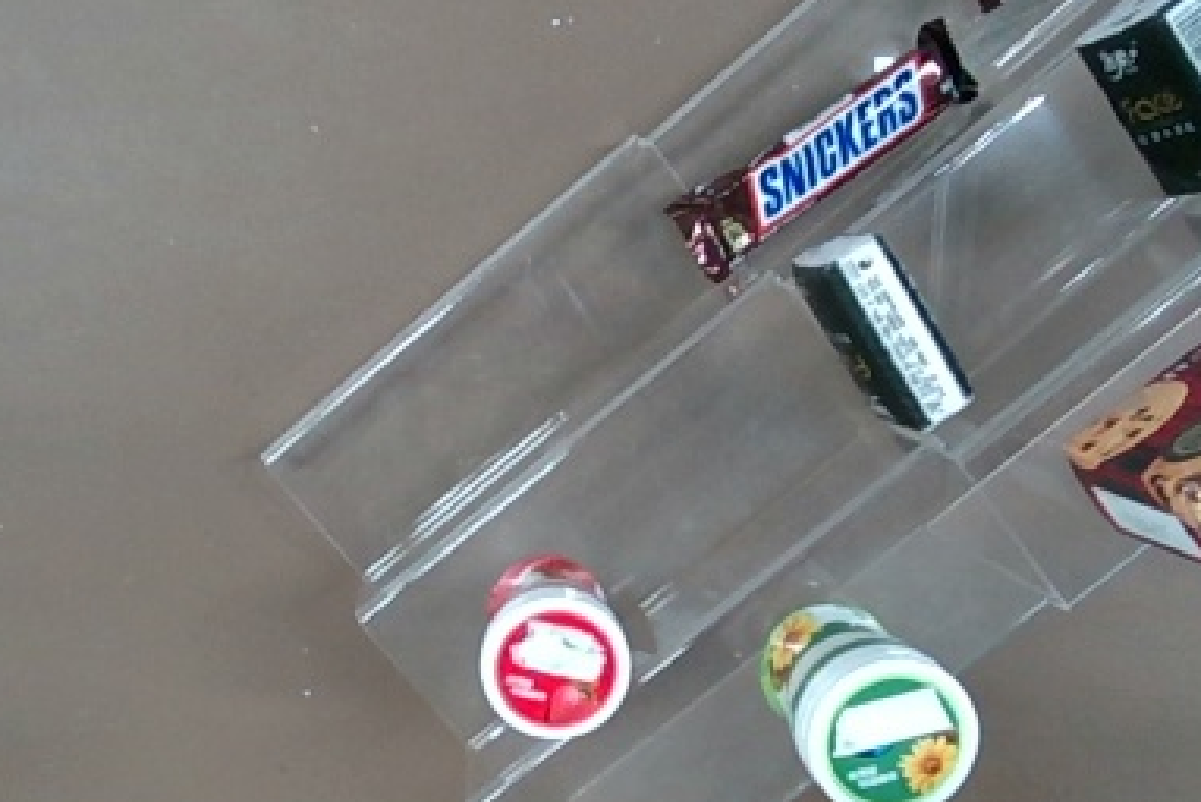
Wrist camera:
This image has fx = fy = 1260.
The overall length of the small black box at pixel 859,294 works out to 75 millimeters.
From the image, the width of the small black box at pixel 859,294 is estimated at 35 millimeters.
